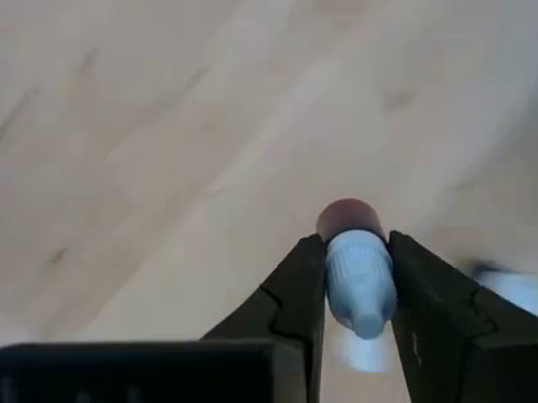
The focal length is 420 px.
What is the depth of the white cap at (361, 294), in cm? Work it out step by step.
Real size ≈ 2.4 cm
Edges: (361, 230), (361, 337)
Size in the image = 337 - 230 = 107 px
Distance = focal length * real size / size in the image = 420 * 2.4 / 107 = 9.4 cm
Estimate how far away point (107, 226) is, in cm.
19.4
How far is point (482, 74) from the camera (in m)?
0.20
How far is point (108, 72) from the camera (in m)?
0.19
